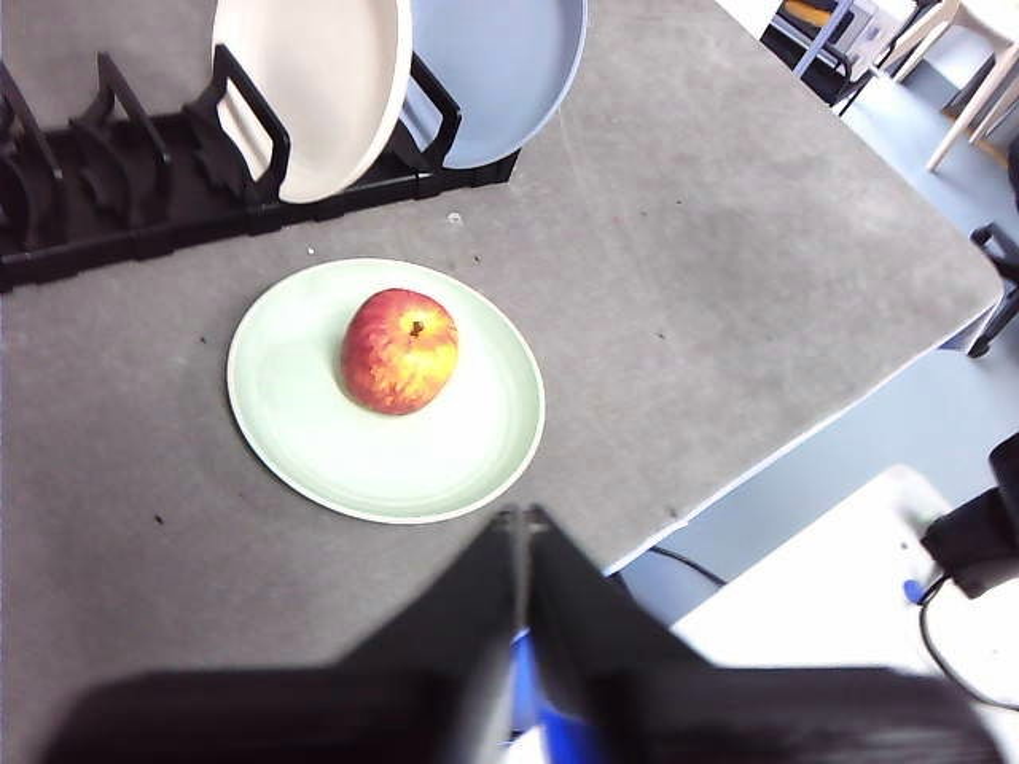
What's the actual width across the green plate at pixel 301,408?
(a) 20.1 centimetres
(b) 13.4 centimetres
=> (a)
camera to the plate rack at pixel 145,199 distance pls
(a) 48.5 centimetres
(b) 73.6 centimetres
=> (a)
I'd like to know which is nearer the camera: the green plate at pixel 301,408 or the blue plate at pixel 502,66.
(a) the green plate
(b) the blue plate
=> (a)
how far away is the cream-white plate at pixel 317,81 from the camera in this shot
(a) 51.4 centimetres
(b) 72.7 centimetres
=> (a)
